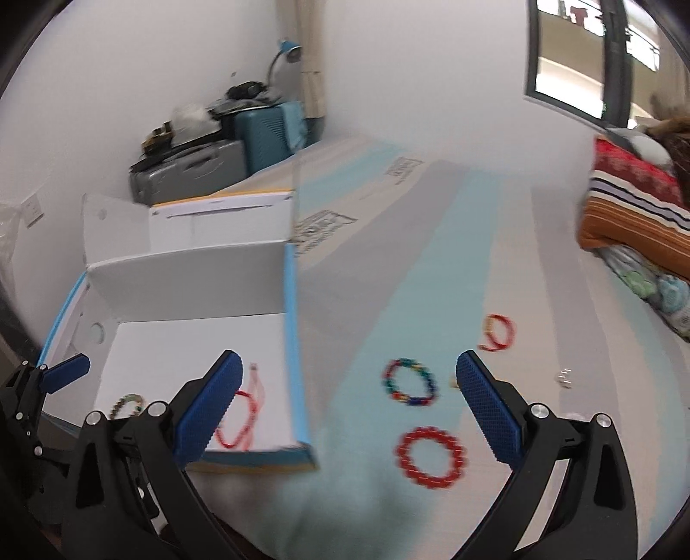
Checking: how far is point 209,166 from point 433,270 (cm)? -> The distance is about 84.6 cm.
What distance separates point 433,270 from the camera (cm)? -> I'd estimate 48.8 cm.
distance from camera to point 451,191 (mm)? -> I'd say 833 mm.
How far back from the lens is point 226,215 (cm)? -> I'd say 49.4 cm.
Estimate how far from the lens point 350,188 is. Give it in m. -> Roughly 0.810 m.
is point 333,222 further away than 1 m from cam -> Nope
